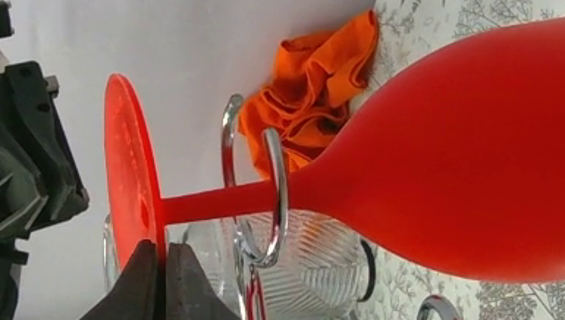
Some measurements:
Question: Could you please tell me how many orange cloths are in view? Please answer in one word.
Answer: One

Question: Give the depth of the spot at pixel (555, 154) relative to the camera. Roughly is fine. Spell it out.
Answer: one hundred seventy-one millimetres

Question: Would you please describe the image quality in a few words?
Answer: Slightly soft and low resolution.

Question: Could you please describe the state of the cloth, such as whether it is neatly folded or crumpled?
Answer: The cloth is crumpled.

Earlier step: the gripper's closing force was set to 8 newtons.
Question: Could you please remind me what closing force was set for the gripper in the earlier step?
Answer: The gripper's closing force was set to 8 newtons.

